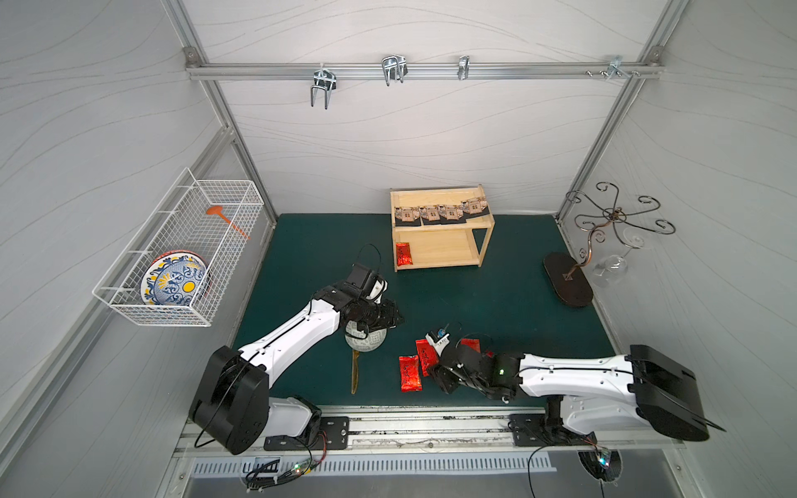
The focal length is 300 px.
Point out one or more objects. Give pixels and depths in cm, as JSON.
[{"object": "copper glass holder stand", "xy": [570, 278], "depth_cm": 102.6}]
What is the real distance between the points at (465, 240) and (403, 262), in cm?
26.9
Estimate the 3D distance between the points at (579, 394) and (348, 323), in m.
0.435
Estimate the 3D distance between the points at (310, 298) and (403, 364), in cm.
38.1
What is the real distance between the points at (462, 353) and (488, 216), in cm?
46.3
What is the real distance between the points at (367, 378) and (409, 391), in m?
0.121
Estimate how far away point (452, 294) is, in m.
1.026
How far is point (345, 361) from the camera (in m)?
0.856
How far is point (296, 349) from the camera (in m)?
0.498
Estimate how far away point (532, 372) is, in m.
0.553
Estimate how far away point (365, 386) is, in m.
0.817
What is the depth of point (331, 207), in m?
1.237
